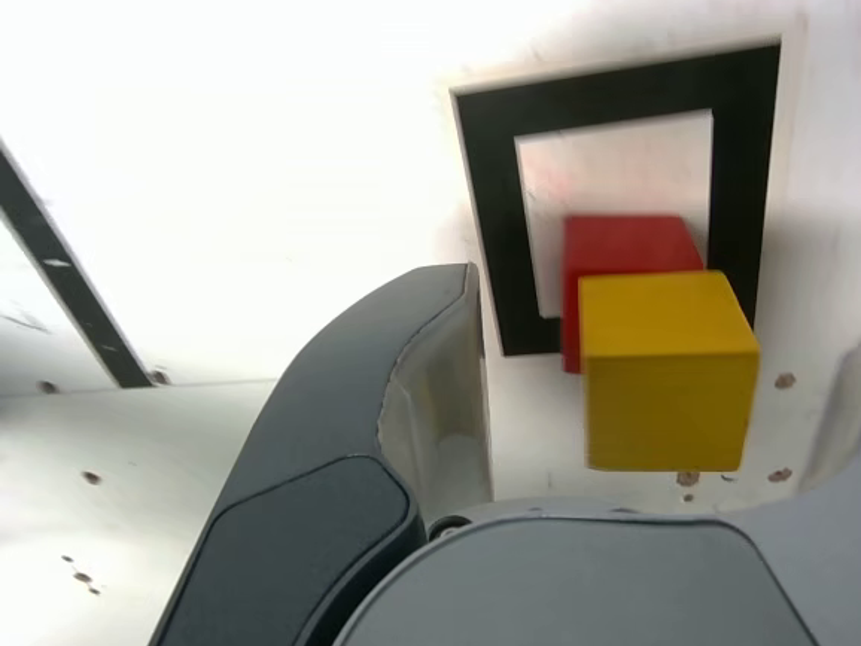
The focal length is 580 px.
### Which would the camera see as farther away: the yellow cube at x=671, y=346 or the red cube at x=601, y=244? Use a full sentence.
Measured from the camera, the farther of the yellow cube at x=671, y=346 and the red cube at x=601, y=244 is the red cube.

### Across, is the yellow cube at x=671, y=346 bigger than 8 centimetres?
No

